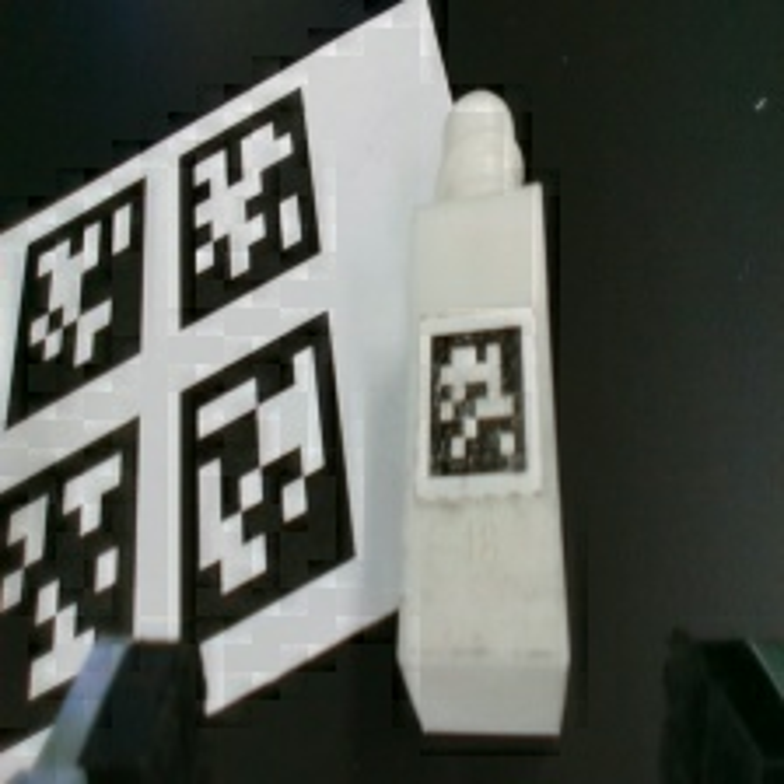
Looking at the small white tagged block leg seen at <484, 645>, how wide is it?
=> approximately 2.8 cm
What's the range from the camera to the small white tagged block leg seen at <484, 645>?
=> approximately 9.7 cm
